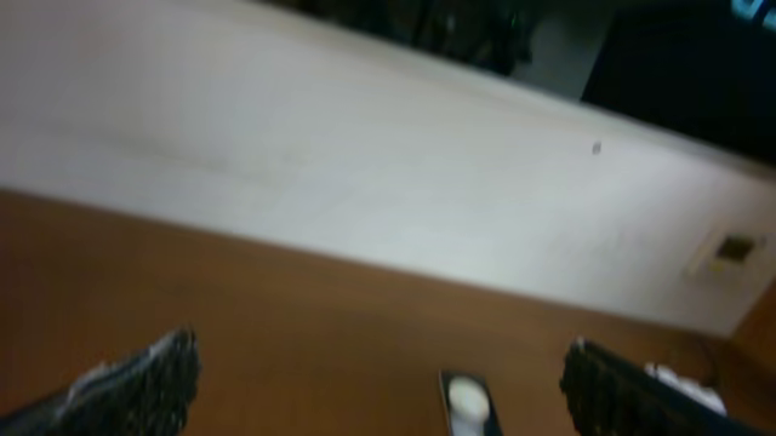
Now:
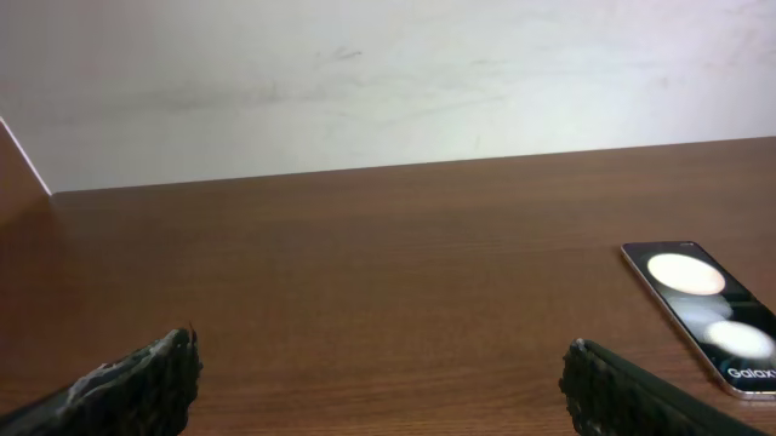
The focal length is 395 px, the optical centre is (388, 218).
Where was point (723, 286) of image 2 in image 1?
[487, 416]
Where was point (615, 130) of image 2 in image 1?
[471, 270]
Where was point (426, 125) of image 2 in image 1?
[337, 226]
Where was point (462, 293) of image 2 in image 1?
[321, 381]
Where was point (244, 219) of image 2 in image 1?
[160, 265]
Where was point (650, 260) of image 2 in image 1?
[452, 383]
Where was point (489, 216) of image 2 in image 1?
[360, 318]
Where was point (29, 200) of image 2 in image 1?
out of view
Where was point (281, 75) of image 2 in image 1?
[233, 153]
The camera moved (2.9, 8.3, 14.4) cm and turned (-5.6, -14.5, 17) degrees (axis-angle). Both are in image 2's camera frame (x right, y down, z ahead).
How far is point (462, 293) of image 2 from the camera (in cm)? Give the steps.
Match in image 1: (321, 381)
Lens distortion: small
Without the rotation = (321, 381) rotated by (5.6, 14.5, -17) degrees = (464, 336)
Shift in y = 336 − 293 = 43 px
Pixels from centre = 336 − 218 = 118 px
Depth = (focal length × move down − pixels from centre × move ahead) / shift = (395 × 8.3 − 118 × 14.4) / 43 = (3278.5 − 1699.2) / 43 = 1579.3 / 43 = 36.7 cm
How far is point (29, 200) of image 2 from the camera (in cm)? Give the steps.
Match in image 1: out of view, so can't triangulate
Depth ≈ 60.3 cm
